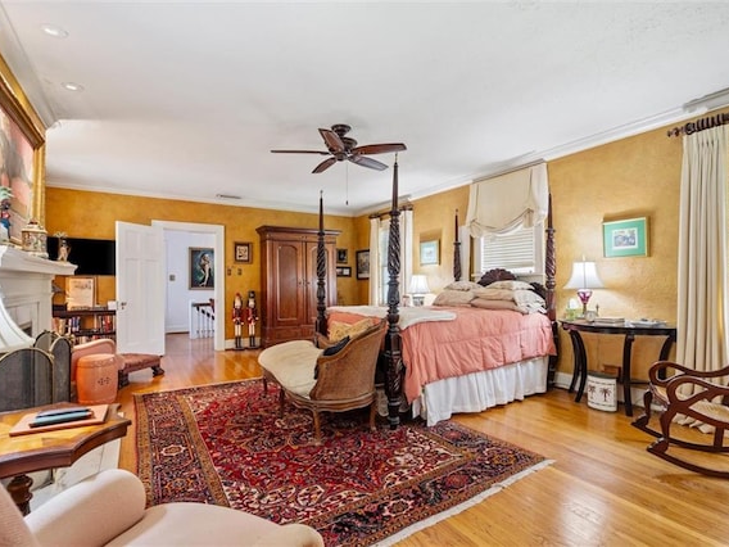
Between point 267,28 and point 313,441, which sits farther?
point 313,441

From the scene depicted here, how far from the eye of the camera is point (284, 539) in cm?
97

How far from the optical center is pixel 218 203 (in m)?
6.69

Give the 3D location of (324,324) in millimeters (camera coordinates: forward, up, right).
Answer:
(4470, -590, -461)

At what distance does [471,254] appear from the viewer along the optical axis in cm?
529

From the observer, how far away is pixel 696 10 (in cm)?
205

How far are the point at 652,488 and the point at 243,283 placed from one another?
20.4 feet

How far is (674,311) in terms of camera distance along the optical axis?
10.6ft

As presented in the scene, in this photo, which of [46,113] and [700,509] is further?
[46,113]

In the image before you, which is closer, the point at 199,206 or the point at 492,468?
the point at 492,468

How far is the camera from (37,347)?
2.62m

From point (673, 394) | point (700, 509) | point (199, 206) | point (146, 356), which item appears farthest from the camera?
point (199, 206)

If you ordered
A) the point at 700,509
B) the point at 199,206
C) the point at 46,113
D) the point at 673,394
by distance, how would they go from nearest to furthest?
the point at 700,509 → the point at 673,394 → the point at 46,113 → the point at 199,206

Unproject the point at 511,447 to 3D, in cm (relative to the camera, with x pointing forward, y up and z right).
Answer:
(265, -122, 104)

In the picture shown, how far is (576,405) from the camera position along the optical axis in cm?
356

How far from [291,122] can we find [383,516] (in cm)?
315

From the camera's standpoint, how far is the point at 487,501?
203 centimetres

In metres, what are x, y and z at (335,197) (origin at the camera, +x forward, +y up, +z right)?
(6.62, 1.31, -0.48)

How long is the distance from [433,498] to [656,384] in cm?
186

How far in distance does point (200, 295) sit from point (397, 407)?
7497 millimetres

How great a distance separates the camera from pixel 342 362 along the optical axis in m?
2.73

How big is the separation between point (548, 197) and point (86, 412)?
4.37 m

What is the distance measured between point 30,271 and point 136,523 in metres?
1.82
